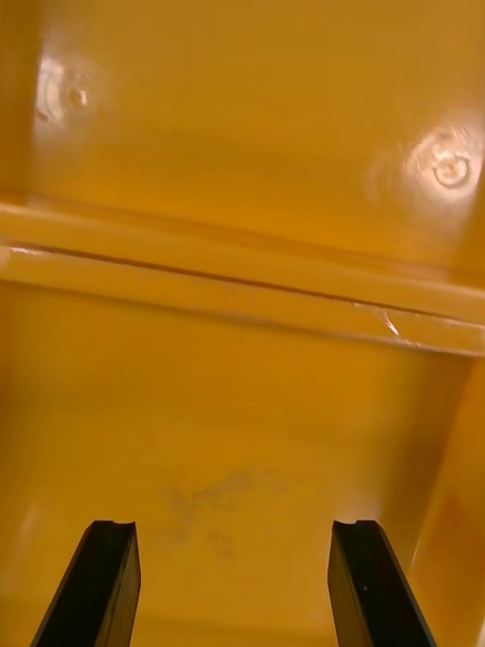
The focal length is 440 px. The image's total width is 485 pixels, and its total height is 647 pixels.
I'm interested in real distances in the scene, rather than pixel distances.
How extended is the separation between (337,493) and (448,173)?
0.681 feet

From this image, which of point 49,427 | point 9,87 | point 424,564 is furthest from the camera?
point 424,564

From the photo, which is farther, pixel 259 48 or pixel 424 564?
pixel 424 564

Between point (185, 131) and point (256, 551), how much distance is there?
0.267 metres

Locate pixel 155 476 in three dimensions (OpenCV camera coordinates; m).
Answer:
(-0.055, 0.098, 0.278)

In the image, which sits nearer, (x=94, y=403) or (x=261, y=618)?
(x=94, y=403)

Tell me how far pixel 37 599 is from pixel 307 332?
10.15 inches

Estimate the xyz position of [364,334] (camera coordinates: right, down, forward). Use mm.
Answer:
(55, 5, 197)

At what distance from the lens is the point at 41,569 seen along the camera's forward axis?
0.948ft

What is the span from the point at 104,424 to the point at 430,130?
0.838ft

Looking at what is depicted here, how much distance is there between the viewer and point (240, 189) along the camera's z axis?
0.244 meters

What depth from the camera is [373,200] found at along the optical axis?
9.79 inches

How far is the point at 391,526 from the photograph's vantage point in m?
0.296

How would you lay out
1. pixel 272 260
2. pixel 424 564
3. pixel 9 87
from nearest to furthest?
1. pixel 272 260
2. pixel 9 87
3. pixel 424 564

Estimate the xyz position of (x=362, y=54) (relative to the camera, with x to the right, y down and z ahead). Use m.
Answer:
(0.064, -0.143, 0.232)

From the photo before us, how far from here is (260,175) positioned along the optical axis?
243mm

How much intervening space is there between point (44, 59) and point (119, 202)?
8.1 centimetres

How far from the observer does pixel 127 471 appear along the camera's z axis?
277 millimetres

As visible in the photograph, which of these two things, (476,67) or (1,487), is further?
(1,487)

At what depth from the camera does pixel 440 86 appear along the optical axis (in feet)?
0.779

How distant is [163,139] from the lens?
23.6 cm

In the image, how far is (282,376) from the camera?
269mm

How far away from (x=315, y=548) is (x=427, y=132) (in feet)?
0.883
